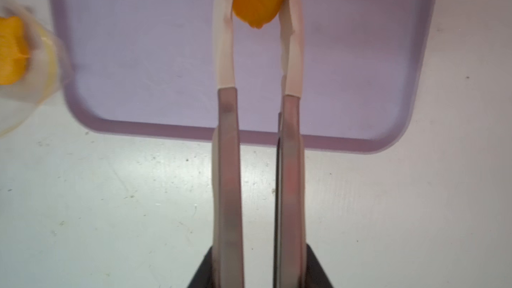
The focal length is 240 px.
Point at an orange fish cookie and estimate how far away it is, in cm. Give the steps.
Position in the image: (5, 47)
Edge pixels: (4, 84), (7, 18)
Span in the image = sqrt((7 - 4)^2 + (84 - 18)^2) = 66 px
Physical span: about 5.6 cm
Distance = focal length * physical span / span in the image = 240 * 5.6 / 66 = 20.4 cm
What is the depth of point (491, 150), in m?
0.222
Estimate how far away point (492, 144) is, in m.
0.221
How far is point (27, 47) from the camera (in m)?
0.221
